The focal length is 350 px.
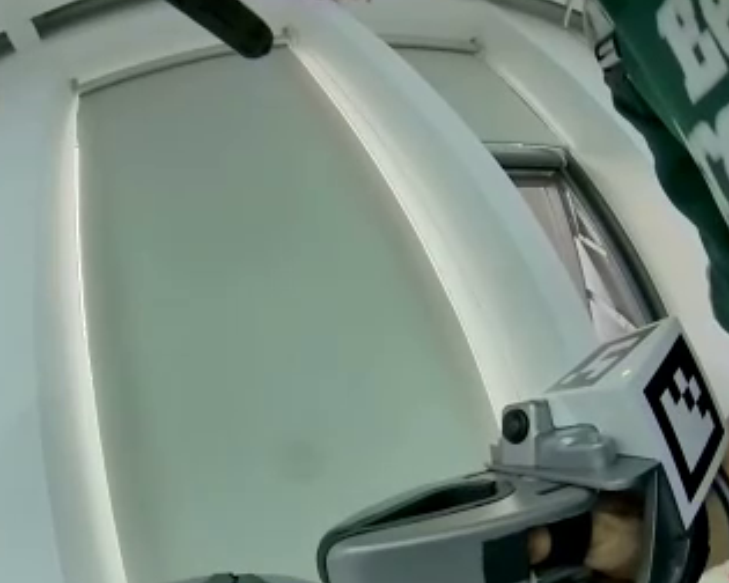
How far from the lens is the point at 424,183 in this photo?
0.773 metres

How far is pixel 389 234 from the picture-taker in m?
0.792

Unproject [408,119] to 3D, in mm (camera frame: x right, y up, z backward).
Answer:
(107, 370, -804)

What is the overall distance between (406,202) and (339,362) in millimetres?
402

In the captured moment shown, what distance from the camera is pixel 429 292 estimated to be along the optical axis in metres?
0.744

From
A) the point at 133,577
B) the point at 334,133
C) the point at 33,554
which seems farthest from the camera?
the point at 334,133

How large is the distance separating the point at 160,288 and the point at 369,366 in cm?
41.5

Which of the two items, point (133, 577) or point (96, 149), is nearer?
point (133, 577)

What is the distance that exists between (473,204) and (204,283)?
0.510 m

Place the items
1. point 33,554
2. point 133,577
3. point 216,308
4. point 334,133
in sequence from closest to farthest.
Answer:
point 33,554, point 133,577, point 216,308, point 334,133

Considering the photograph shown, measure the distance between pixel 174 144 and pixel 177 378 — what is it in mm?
606

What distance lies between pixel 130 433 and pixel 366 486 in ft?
1.359

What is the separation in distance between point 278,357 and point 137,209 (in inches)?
18.10

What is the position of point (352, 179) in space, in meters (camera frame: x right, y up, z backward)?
(-0.019, 0.256, -0.852)

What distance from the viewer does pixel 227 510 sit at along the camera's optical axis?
0.441m

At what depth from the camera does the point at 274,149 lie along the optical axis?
0.850 metres

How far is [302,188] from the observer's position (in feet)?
2.624

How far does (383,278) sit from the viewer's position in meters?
0.729

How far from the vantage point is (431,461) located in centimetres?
58.2

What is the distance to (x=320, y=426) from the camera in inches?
21.76

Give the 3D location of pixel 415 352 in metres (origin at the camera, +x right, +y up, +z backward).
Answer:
(0.095, -0.109, -0.669)

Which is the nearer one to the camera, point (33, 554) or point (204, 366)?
point (33, 554)

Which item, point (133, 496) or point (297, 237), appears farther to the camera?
point (297, 237)
